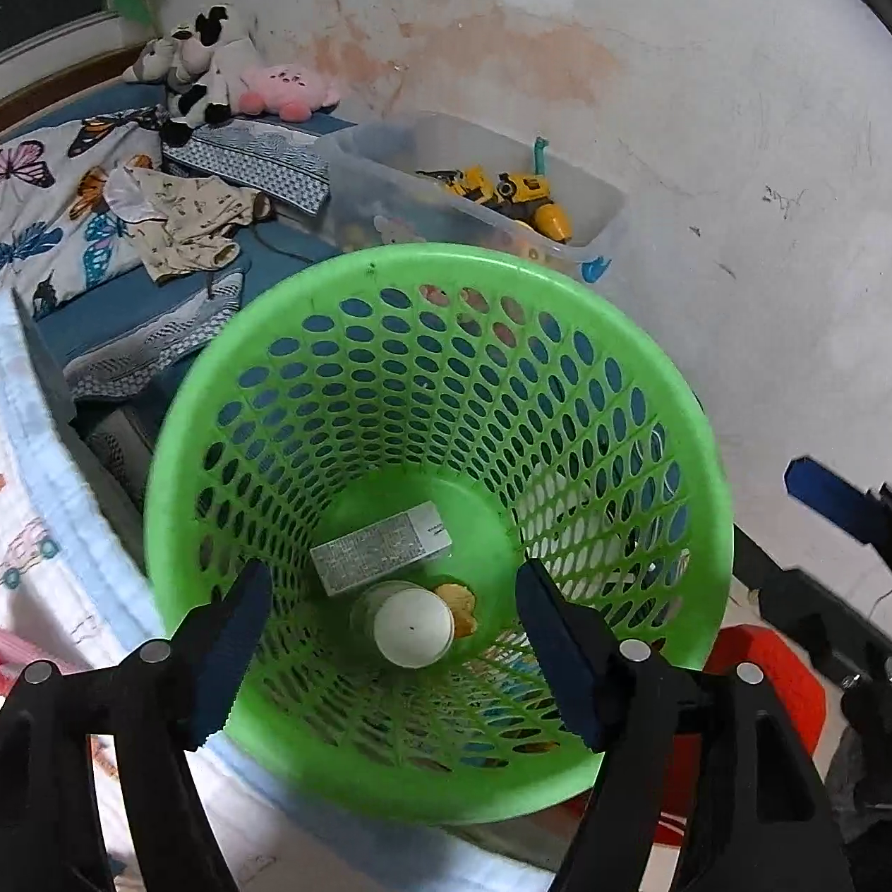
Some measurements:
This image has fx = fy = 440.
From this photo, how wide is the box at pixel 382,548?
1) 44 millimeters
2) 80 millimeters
1) 44 millimeters

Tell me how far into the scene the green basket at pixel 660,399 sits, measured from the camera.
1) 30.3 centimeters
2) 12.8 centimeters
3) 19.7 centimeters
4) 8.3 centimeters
3) 19.7 centimeters

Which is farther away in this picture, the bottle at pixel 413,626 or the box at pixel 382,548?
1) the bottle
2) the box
2) the box

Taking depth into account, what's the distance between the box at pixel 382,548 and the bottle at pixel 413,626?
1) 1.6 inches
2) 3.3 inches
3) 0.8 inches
2) 3.3 inches

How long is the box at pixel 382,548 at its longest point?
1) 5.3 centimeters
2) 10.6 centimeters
2) 10.6 centimeters

